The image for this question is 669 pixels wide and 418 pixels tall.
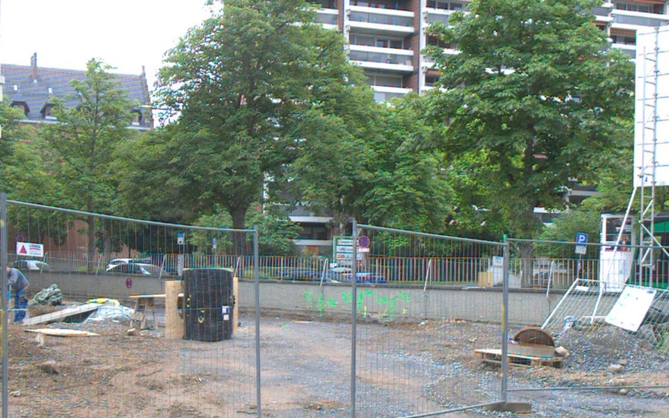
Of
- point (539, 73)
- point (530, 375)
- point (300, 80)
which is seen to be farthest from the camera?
point (300, 80)

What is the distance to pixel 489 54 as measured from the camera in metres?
31.4

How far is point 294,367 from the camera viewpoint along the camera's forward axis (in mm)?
16928

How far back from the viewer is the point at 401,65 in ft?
257

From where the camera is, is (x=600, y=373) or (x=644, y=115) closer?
(x=600, y=373)

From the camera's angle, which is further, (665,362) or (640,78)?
(640,78)

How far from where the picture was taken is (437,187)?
56.8 m

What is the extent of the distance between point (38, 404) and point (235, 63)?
28.9 metres

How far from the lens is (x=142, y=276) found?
37.9 meters

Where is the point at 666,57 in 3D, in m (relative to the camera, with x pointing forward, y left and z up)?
(24.24, -7.65, 3.32)

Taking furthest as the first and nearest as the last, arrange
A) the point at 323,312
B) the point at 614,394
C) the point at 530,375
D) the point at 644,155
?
1. the point at 323,312
2. the point at 644,155
3. the point at 530,375
4. the point at 614,394

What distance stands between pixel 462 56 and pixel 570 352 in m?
16.9

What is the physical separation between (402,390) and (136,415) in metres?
4.69

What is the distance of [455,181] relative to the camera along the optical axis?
6636cm

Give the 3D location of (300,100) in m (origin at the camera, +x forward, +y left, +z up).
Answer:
(39.15, 1.30, 3.90)

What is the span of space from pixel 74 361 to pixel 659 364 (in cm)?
989

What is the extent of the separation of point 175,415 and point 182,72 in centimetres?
2983

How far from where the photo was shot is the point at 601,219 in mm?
47293

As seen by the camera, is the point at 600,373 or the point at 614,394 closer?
the point at 614,394

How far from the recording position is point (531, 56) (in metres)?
30.8

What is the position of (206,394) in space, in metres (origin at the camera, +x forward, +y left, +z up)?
(13.13, 1.65, -2.28)

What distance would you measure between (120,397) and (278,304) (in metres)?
21.1

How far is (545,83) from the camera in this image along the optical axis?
99.4ft
